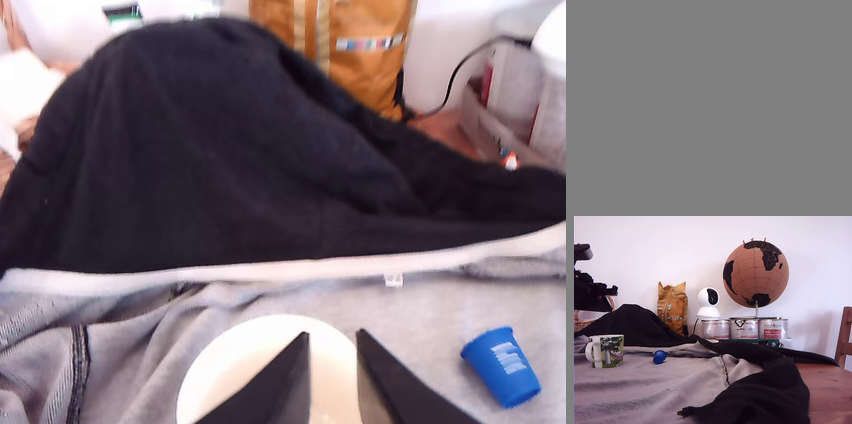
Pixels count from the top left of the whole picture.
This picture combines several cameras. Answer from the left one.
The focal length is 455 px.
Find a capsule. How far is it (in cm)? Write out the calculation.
Pixel: (501, 365)
Opposite edges: (481, 379), (525, 356)
Span in the image = √((525 − 481)² + (379 − 356)²) = 50 px
Physical span ≈ 2.7 cm
Depth = focal length × physical span / span in the image = 455 × 2.7 / 50 = 24.6 cm
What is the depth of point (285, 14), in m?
0.371
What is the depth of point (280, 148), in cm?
30.0
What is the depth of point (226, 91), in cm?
28.2
